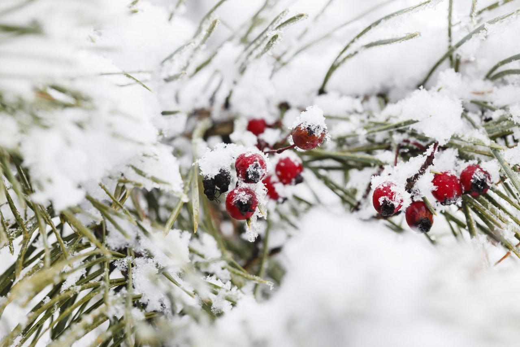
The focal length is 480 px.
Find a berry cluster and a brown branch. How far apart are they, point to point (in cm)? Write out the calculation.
Berry cluster: pixel (259, 170), depth ~ 13.1 cm
Brown branch: pixel (421, 169), depth ~ 13.6 cm
Offset across the image ~ 4.6 cm
Depth offset = 13.6 - 13.1 = 0.5 cm
Distance = sqrt(offset across the image**2 + depth offset**2) = sqrt(4.6**2 + 0.5**2) = 4.6 cm
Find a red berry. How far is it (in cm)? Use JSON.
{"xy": [386, 199], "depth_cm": 13.5}
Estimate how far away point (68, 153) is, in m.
0.10
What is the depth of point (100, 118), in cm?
10.8
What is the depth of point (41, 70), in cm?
9.9
